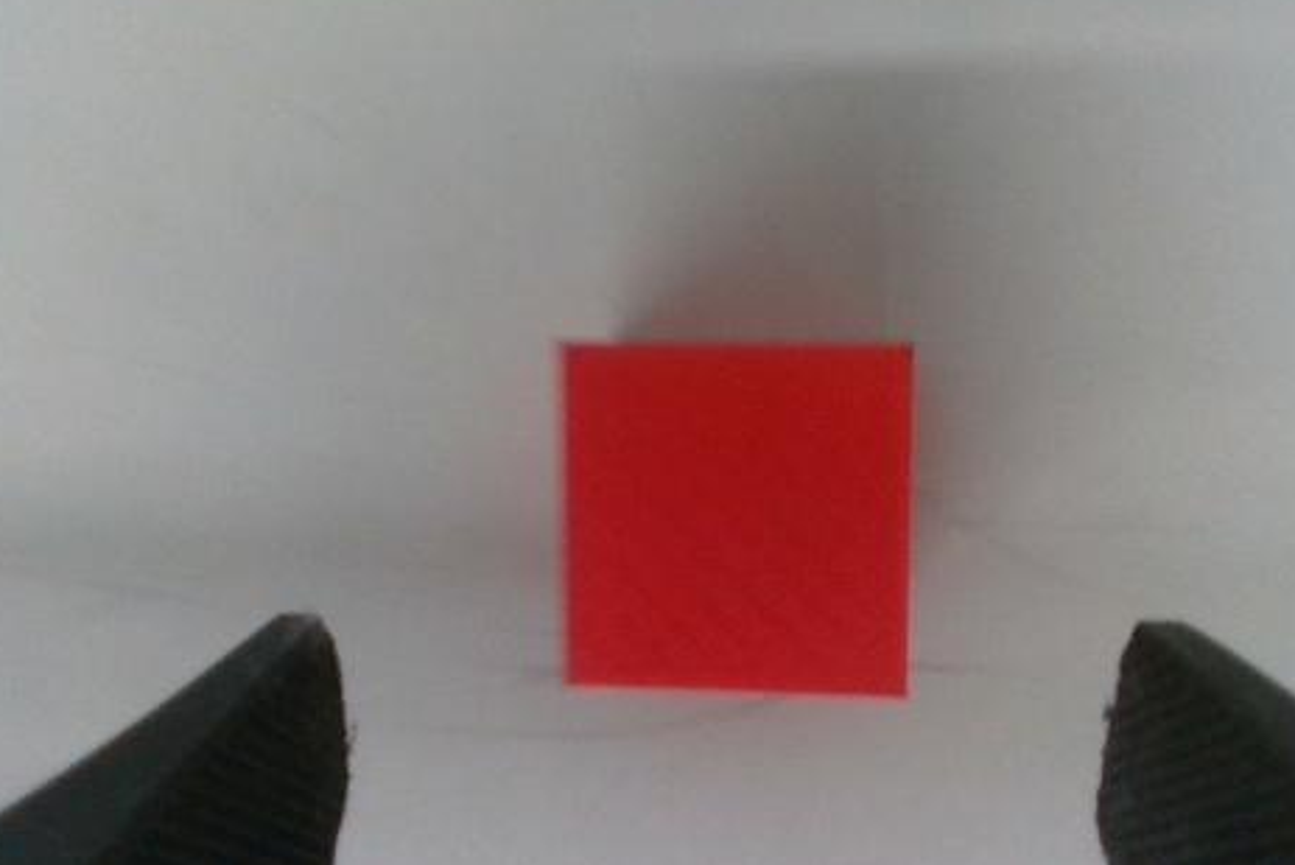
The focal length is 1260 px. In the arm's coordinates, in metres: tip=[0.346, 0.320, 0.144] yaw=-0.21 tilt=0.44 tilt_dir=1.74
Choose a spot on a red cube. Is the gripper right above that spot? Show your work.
Red cube: pixel (737, 440)
Spot straight below the gripper: (769, 625)
Offset right in the picture ≈ -0.004 m
Offset up in the picture ≈ 0.026 m
Picture right, in the arm's axes = (cos(yaw), sin(yaw)) = (cos(-0.21), sin(-0.21)) = (0.978, -0.208)
Picture up, in the arm's axes = (-sin(yaw), cos(yaw)) = (0.208, 0.978)
Move = offset right * picture right + offset up * picture up = -0.004 * (0.978, -0.208) + 0.026 * (0.208, 0.978) = (0.001, 0.026) m
Target = tip + move = (0.346, 0.320) + (0.001, 0.026) = (0.347, 0.346) m
Distance to move = sqrt(0.001^2 + 0.026^2) = 0.026 m
Lined up (within 0.02 m)? 0.026 >= 0.02, so no
